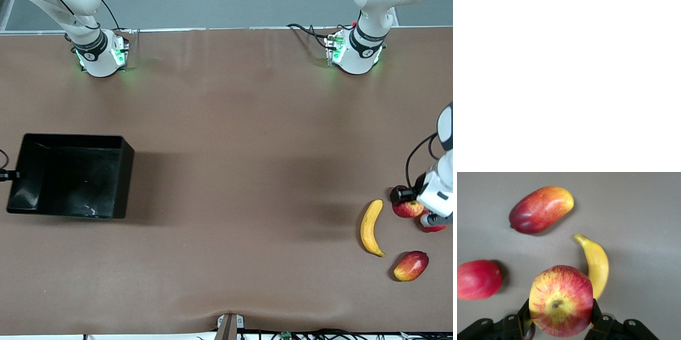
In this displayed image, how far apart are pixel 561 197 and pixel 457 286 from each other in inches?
8.86

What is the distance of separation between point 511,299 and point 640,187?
35.4cm

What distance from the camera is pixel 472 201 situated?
10.90 inches

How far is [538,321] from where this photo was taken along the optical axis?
129 millimetres

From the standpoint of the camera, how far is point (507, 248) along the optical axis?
11.16 inches

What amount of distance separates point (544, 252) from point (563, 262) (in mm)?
45

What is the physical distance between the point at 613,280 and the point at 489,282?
23.8 centimetres

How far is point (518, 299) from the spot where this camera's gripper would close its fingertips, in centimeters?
16.6

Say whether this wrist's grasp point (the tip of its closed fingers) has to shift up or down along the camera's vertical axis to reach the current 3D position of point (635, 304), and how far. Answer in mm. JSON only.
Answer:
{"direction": "down", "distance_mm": 39}

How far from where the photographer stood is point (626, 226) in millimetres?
277

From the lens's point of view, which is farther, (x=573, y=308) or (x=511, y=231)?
(x=511, y=231)

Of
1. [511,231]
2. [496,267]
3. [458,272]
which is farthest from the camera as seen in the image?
[511,231]

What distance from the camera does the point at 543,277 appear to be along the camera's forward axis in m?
0.133

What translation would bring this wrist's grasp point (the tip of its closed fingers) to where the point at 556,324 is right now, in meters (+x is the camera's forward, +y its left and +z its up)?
(-0.037, 0.003, 0.000)

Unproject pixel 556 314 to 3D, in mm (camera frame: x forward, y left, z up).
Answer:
(127, 13, -54)

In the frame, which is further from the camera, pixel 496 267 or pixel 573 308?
pixel 496 267

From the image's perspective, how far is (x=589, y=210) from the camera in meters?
0.275

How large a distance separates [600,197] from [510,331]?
27.0 cm

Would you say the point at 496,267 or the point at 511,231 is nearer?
the point at 496,267

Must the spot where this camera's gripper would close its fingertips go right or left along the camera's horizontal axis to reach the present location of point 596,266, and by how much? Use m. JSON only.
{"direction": "right", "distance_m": 0.058}

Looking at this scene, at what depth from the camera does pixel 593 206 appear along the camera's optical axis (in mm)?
275

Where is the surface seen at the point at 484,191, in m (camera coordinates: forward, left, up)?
(0.275, 0.175, 0.135)

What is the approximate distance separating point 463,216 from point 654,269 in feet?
1.362

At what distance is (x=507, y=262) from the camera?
28.6 centimetres

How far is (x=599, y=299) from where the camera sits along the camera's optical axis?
29.0cm

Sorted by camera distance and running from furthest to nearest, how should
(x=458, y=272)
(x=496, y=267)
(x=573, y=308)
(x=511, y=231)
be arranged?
(x=511, y=231), (x=496, y=267), (x=458, y=272), (x=573, y=308)

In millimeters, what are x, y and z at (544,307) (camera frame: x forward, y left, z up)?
(126, 24, -47)
